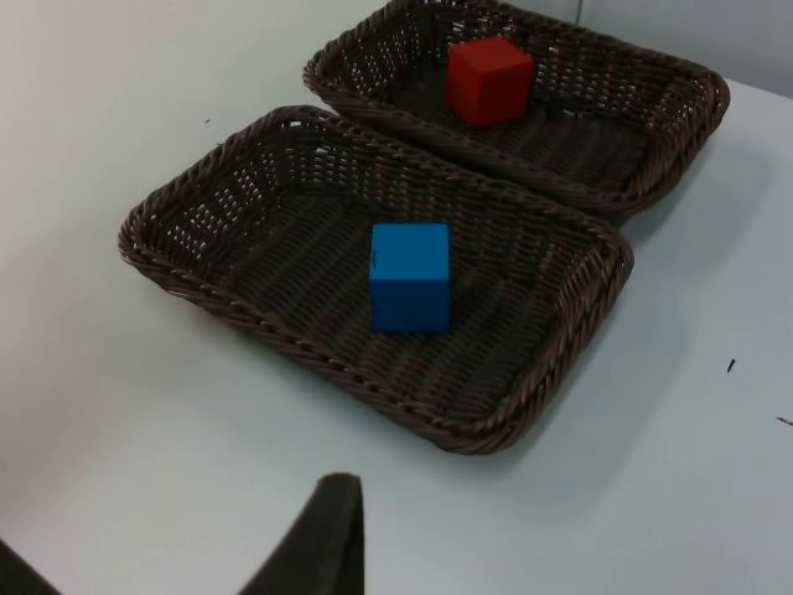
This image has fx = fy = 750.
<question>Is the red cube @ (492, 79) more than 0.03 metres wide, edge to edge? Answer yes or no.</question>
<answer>yes</answer>
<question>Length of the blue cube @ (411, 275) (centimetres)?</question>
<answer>approx. 7.1 centimetres</answer>
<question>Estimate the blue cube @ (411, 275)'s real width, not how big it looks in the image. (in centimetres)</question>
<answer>approx. 4.9 centimetres</answer>
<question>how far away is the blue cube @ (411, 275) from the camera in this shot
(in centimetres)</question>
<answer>approx. 45.4 centimetres</answer>
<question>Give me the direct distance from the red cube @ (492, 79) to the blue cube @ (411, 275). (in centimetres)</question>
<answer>approx. 21.9 centimetres</answer>
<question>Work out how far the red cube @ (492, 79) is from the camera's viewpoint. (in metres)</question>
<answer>approx. 0.589 metres</answer>
